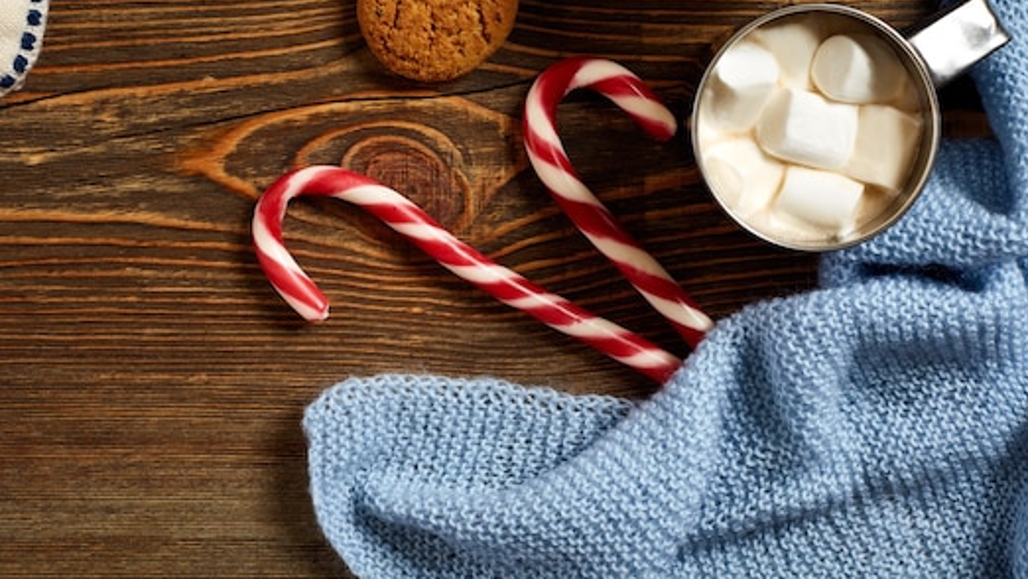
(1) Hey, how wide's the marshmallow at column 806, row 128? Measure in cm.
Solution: around 2.3 cm
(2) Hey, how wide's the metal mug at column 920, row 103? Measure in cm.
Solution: around 7.6 cm
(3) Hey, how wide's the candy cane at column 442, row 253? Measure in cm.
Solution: around 5.4 cm
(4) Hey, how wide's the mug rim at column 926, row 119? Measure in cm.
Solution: around 8.0 cm
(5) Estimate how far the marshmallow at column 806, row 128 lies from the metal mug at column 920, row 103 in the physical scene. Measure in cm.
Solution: around 4.1 cm
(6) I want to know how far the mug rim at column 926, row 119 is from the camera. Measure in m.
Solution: around 0.573 m
